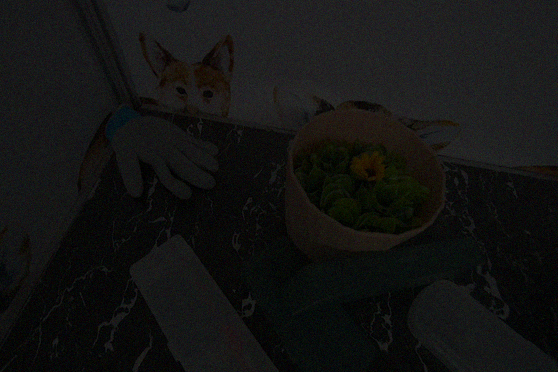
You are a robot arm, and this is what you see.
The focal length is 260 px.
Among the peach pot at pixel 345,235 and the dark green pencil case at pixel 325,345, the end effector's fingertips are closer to the peach pot.
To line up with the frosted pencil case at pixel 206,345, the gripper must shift left.
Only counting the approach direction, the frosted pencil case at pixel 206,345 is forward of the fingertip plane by 109 mm.
